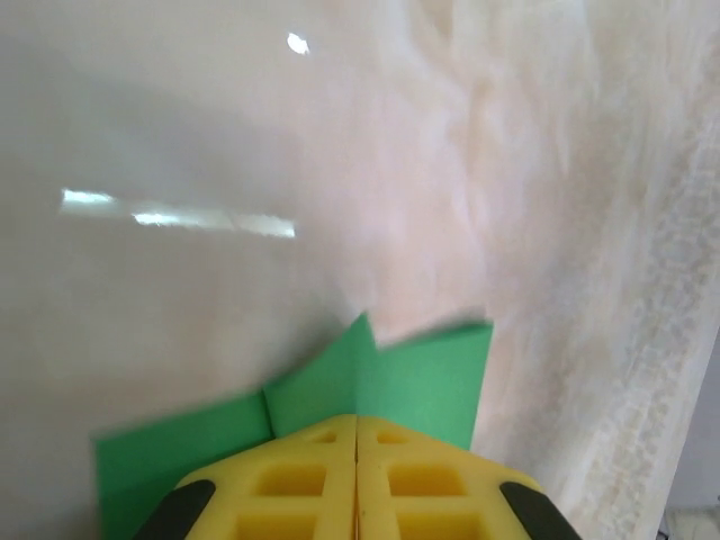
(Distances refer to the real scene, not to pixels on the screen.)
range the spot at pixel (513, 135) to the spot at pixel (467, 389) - 0.068 metres
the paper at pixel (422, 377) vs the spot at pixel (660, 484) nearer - the paper at pixel (422, 377)
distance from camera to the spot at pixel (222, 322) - 0.068 metres
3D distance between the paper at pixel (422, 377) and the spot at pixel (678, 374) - 0.365 metres
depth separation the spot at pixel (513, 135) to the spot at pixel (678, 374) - 0.251 metres
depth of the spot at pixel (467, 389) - 0.122 metres
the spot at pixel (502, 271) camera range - 0.123 metres
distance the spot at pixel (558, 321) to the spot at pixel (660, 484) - 0.414 metres
